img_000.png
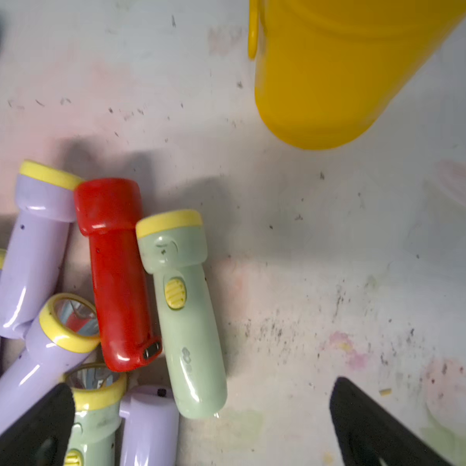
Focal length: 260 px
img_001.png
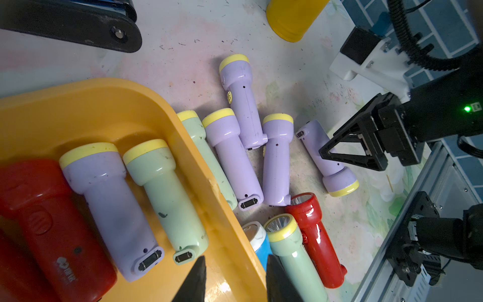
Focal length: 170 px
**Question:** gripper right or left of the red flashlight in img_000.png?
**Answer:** right

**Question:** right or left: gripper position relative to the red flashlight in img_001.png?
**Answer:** left

